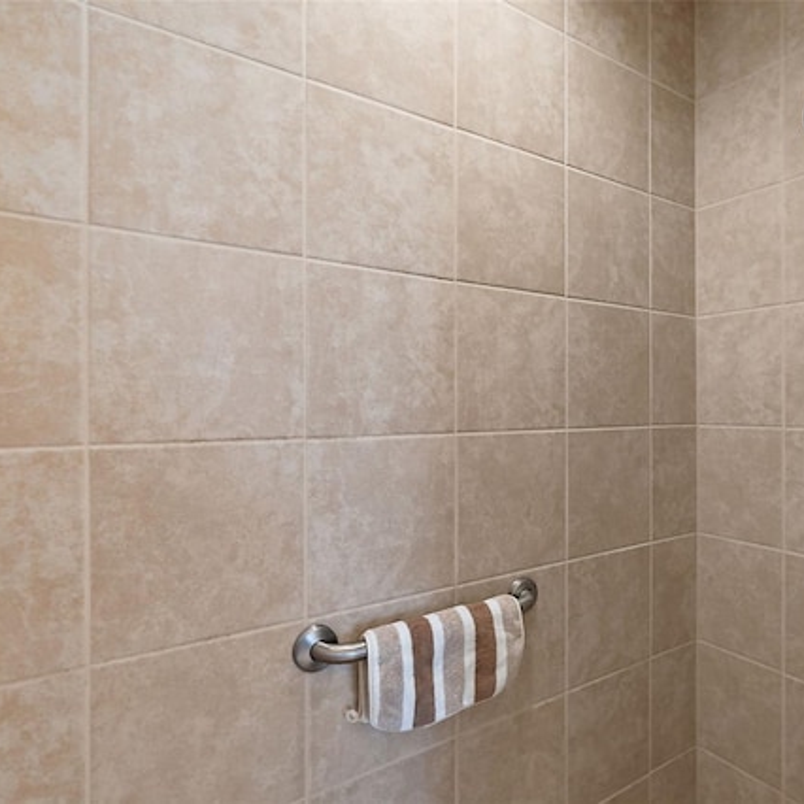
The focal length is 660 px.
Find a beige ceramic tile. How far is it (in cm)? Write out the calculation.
Pixel: (193, 140)
Edge pixels: (91, 57), (301, 229)
Apparent span = √((301 - 91)² + (229 - 57)²) = 271 px
Real span ≈ 37.6 cm
Depth = focal length · real span / apparent span = 660 · 37.6 / 271 = 91.6 cm
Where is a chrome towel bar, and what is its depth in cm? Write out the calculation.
Pixel: (355, 652)
Edge pixels: (293, 657), (538, 589)
Apparent span = √((538 - 293)² + (657 - 589)²) = 254 px
Real span ≈ 38.3 cm
Depth = focal length · real span / apparent span = 660 · 38.3 / 254 = 99.5 cm
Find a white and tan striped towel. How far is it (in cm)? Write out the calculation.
Pixel: (442, 663)
Edge pixels: (367, 703), (521, 621)
Apparent span = √((521 - 367)² + (703 - 621)²) = 174 px
Real span ≈ 27.5 cm
Depth = focal length · real span / apparent span = 660 · 27.5 / 174 = 104.3 cm
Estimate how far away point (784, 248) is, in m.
1.366
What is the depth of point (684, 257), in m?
1.512
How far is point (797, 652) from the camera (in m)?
1.341
